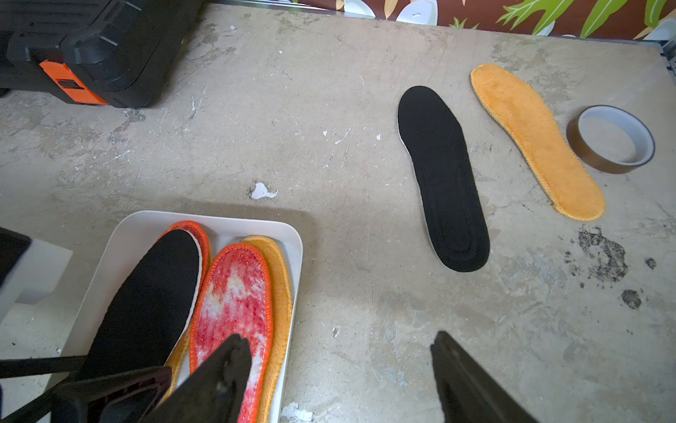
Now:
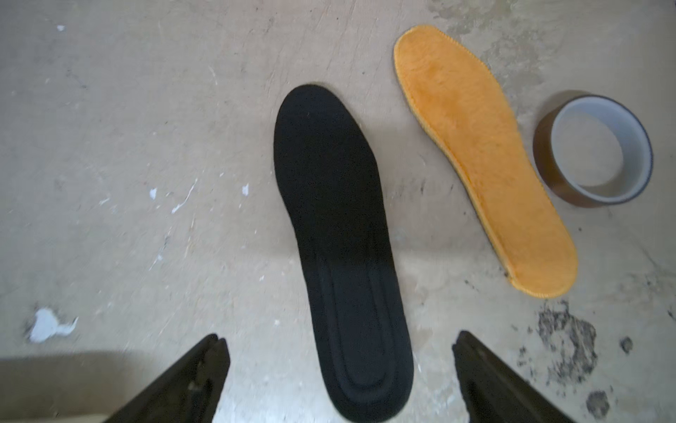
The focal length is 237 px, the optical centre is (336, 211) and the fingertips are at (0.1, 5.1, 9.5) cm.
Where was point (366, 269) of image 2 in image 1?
[457, 186]
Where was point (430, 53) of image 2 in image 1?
[494, 76]
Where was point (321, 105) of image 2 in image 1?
[427, 97]
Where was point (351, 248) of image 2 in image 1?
[447, 173]
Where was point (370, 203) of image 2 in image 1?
[458, 150]
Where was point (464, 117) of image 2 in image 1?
[518, 110]
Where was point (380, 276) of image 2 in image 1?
[466, 189]
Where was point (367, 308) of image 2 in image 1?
[458, 207]
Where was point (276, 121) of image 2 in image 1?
[398, 104]
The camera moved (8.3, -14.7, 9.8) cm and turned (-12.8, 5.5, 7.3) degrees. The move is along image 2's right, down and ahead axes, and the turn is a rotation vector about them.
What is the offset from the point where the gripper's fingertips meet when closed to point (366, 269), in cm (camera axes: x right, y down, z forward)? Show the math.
Same point in image 1: (457, 186)
Lens distortion: small
Corrected for the turn = (457, 186) rotated by (12.8, -5.5, -7.3) degrees = (428, 118)
Parallax in y = 118 - 269 = -151 px
Pixels from centre = 118 - 211 = -93 px
Depth = (focal length * move down - pixels from centre * move ahead) / parallax = (237 * (-14.7) - (-93) * 9.8) / (-151) = (-3483.9 - (-911.4)) / (-151) = -2572.5 / (-151) = 17.0 cm
Right of the camera ≈ 2.2 cm
Down from the camera ≈ 3.9 cm
From the fingertips = (right, down, depth) - fingertips = (2.2, 3.9, 17.0) - (0.1, 5.1, 9.5) = (2.1, -1.2, 7.5) cm
Between the fingers? no
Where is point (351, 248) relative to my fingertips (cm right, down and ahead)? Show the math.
Same point in image 1: (447, 173)
Lens distortion: small
Corrected for the turn = (447, 173) rotated by (12.8, -5.5, -7.3) degrees = (418, 105)
Parallax in y = 105 - 248 = -143 px
Pixels from centre = 105 - 211 = -106 px
Depth = (focal length * move down - pixels from centre * move ahead) / parallax = (237 * (-14.7) - (-106) * 9.8) / (-143) = (-3483.9 - (-1038.8)) / (-143) = -2445.1 / (-143) = 17.1 cm
Right of the camera ≈ 1.1 cm
Down from the camera ≈ 2.5 cm
From the fingertips = (right, down, depth) - fingertips = (1.1, 2.5, 17.1) - (0.1, 5.1, 9.5) = (1.0, -2.6, 7.6) cm
Between the fingers? no
